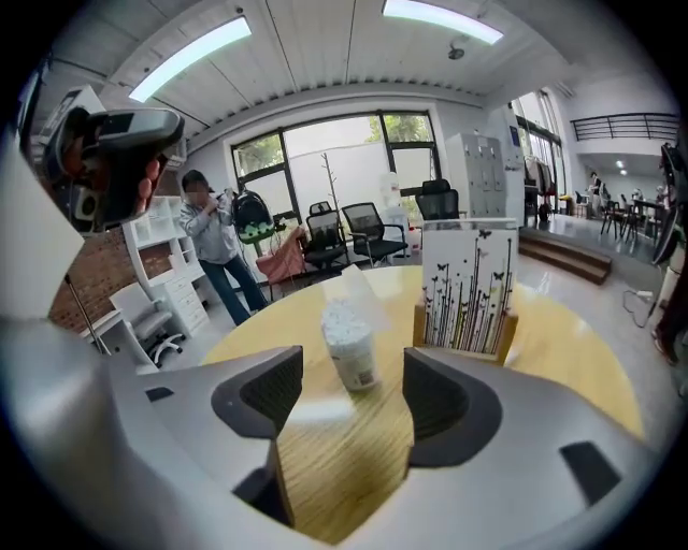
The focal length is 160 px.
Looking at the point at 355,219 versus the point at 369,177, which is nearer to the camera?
the point at 355,219

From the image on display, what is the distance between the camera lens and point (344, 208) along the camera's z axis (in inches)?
75.76

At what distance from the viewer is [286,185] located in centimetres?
246.7

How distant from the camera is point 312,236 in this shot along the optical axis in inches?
94.94

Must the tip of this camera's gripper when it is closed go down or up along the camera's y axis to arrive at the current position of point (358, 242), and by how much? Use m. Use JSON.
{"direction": "up", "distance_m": 0.396}

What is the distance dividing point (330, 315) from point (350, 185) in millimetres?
2809

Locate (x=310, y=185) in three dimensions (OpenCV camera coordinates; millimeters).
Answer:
(-654, -1420, 2496)

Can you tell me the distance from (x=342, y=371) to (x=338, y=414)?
0.049m

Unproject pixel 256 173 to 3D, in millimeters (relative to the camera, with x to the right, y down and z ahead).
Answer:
(-1606, -1673, 2340)

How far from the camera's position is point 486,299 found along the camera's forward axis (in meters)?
0.135

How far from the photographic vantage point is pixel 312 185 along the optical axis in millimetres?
2498

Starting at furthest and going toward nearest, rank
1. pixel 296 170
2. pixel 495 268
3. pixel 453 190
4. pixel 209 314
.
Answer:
1. pixel 296 170
2. pixel 209 314
3. pixel 453 190
4. pixel 495 268

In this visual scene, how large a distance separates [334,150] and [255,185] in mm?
1495

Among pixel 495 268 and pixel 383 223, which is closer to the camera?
pixel 495 268

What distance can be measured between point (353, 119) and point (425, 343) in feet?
10.979

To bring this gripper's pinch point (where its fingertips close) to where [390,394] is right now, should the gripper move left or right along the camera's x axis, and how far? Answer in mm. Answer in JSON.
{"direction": "right", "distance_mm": 49}

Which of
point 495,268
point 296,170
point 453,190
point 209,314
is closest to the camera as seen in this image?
point 495,268

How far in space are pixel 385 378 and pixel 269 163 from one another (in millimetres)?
3237

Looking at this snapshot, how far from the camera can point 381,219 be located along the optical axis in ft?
6.854

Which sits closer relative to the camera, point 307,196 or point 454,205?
point 454,205

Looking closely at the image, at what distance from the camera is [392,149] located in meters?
2.389

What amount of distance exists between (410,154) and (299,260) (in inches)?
104.00

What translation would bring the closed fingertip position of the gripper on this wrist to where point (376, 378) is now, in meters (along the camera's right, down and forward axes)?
(0.035, 0.059, 0.041)

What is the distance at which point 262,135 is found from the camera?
2.120m

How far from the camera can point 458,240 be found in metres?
0.142

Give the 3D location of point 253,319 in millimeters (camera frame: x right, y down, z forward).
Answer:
(-202, 105, 304)

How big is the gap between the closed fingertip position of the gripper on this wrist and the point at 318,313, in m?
0.200
